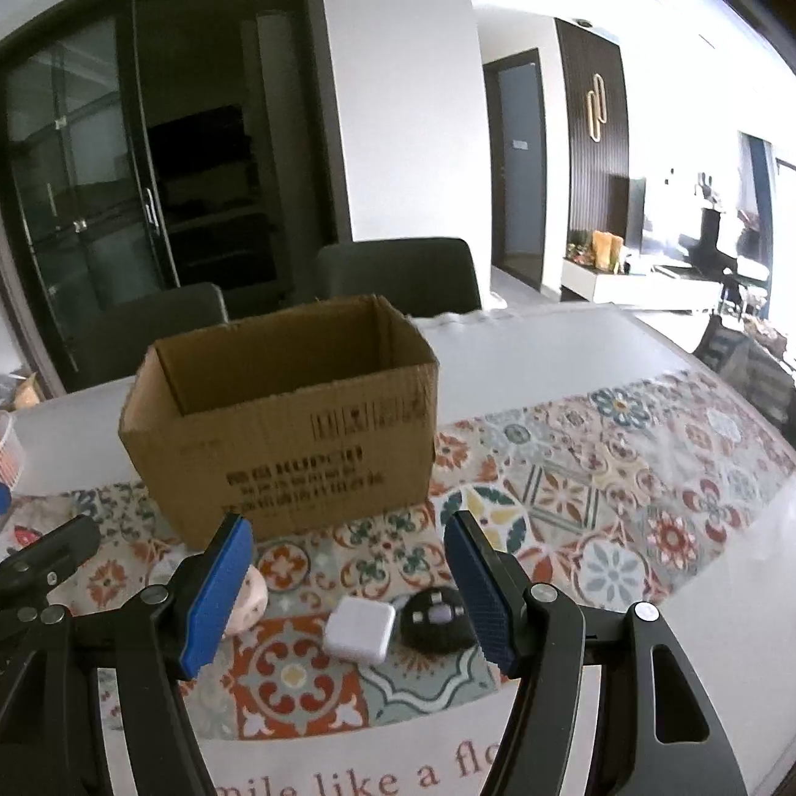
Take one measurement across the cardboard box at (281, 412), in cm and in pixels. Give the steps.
Physical size ≈ 20.4 cm
Opposite edges: (259, 316), (308, 529)
Apparent size = √((308 − 259)² + (529 − 316)²) = 219 px
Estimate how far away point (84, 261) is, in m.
1.219
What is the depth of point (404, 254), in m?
0.776
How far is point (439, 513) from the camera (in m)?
0.331
